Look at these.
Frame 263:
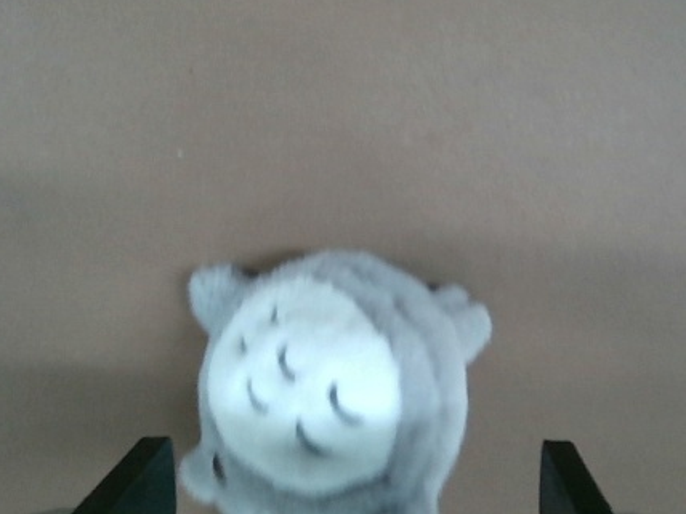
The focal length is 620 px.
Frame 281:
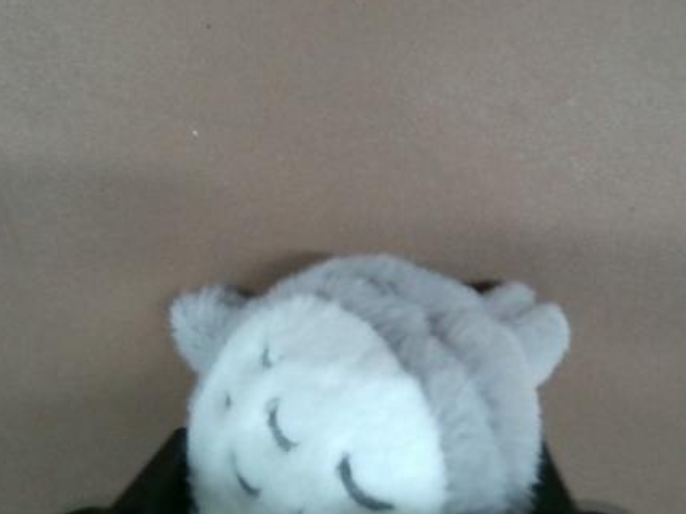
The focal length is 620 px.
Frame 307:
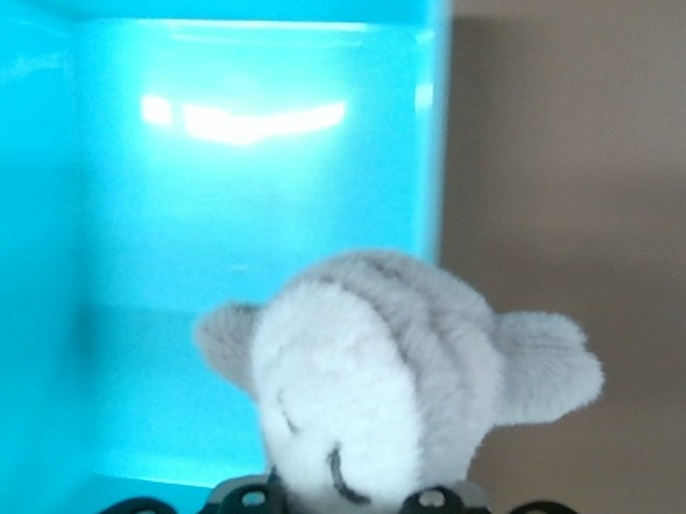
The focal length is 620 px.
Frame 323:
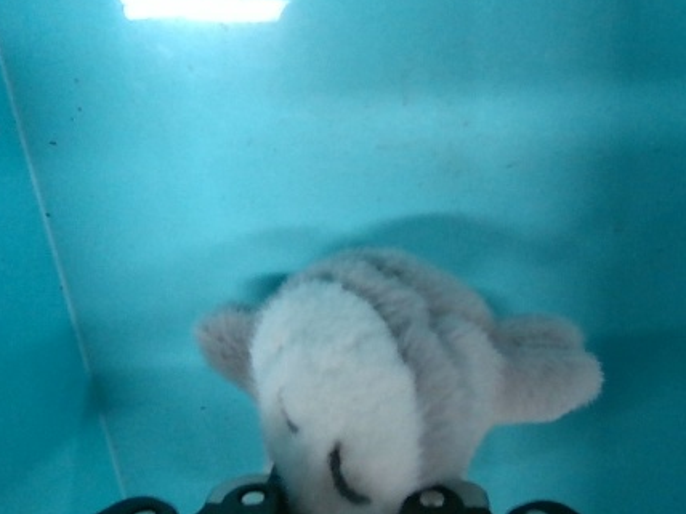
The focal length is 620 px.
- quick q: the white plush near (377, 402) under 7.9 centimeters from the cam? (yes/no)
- no
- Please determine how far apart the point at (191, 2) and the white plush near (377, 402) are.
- 12.2 centimeters
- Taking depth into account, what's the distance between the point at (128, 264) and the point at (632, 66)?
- 16.5 centimeters
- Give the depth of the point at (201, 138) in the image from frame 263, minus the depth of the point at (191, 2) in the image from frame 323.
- 4.6 centimeters
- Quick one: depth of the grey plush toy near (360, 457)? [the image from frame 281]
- 11.4 centimeters
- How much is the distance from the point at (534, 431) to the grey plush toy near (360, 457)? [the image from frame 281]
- 3.8 centimeters
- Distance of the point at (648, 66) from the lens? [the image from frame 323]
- 17.0 centimeters
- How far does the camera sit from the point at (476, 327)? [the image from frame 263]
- 23.1 centimeters
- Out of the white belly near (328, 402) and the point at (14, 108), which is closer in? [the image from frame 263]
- the white belly near (328, 402)
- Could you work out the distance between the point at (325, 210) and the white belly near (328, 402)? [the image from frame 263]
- 8.5 centimeters
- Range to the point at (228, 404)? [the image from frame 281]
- 12.8 centimeters
